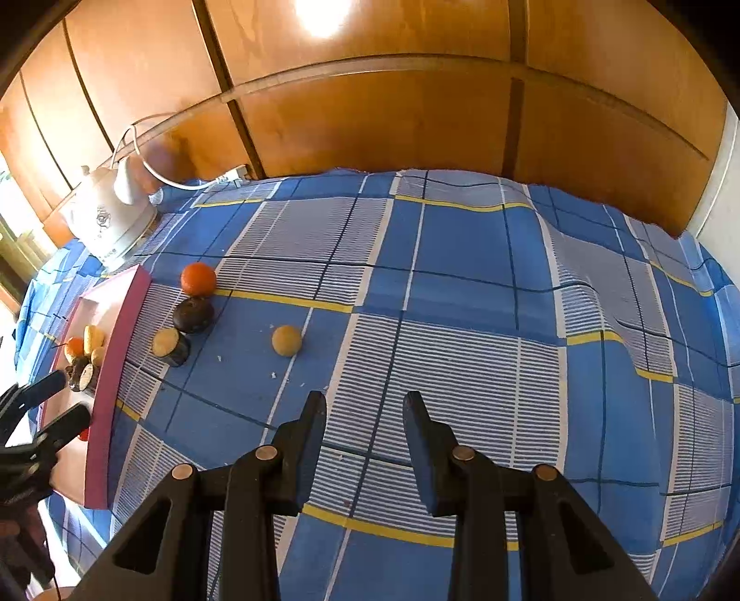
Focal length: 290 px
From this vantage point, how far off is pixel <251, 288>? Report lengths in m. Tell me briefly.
Roughly 0.266 meters.
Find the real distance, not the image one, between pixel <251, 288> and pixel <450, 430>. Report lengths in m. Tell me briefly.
Close to 0.235 meters.
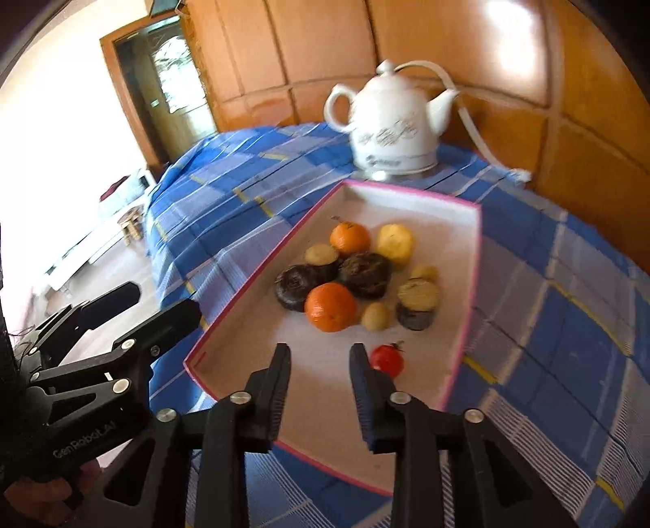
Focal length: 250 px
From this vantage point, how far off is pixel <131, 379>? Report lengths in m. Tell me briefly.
Roughly 0.066 meters.
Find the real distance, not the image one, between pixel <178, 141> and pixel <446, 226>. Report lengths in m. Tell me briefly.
Close to 4.440 meters.
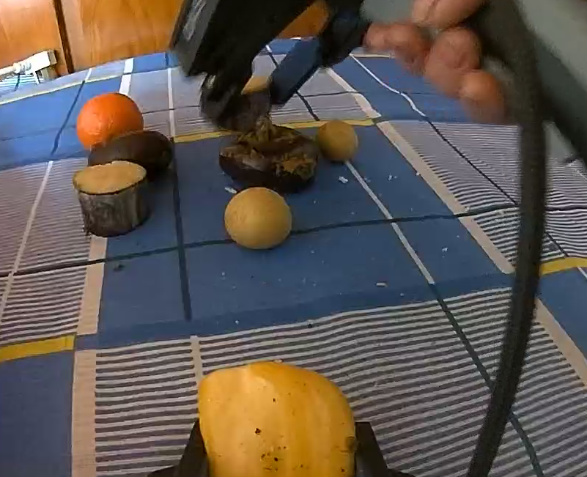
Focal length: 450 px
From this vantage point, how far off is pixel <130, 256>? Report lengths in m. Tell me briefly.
Roughly 0.183 meters.
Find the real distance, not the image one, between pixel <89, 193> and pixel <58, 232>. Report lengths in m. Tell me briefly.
Close to 0.033 meters.
